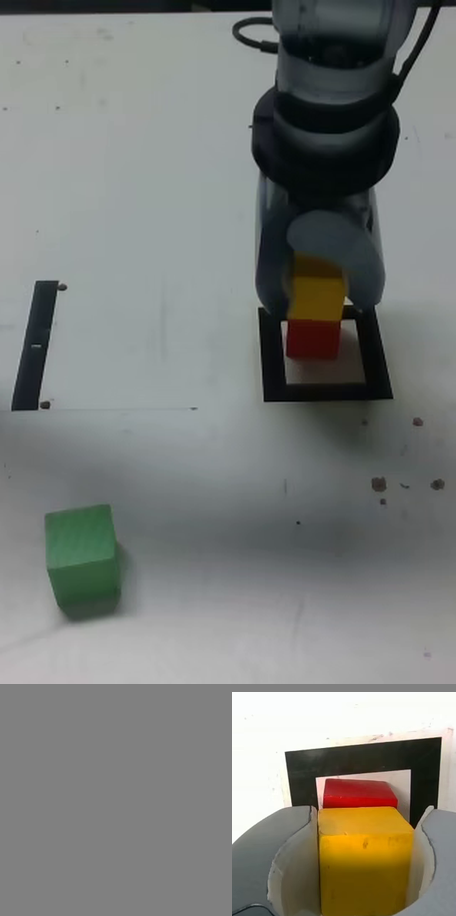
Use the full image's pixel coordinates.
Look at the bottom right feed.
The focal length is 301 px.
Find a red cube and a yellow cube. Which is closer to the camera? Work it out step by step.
Red cube: at (360, 793), depth: about 16.6 cm
Yellow cube: at (364, 859), depth: about 11.8 cm
Depths: 11.8 < 16.6
Answer: yellow cube
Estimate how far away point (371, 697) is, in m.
0.175
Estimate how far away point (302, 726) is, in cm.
18.5
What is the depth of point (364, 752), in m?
0.189
